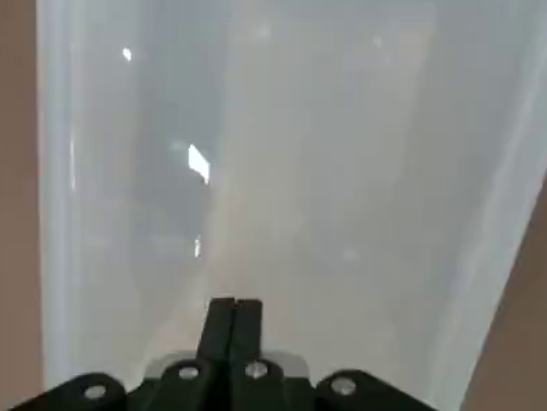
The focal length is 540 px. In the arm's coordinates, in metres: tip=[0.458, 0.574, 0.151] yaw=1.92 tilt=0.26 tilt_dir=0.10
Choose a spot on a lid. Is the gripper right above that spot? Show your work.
Lid: pixel (317, 21)
Spot straight below the gripper: (269, 150)
Offset right in the picture: about 0.024 m
Offset up in the picture: about 0.066 m
Picture right, in the arm's axes = (cos(yaw), sin(yaw)) = (cos(1.92), sin(1.92)) = (-0.342, 0.940)
Picture up, in the arm's axes = (-sin(yaw), cos(yaw)) = (-0.940, -0.342)
Move = offset right * picture right + offset up * picture up = 0.024 * (-0.342, 0.940) + 0.066 * (-0.940, -0.342) = (-0.070, 0.000) m
New position = tip + move = (0.458, 0.574) + (-0.070, 0.000) = (0.388, 0.574) m
Distance to move = sqrt((-0.070)^2 + 0.000^2) = 0.070 m
Lined up (within 0.02 m)? 0.070 >= 0.02, so no
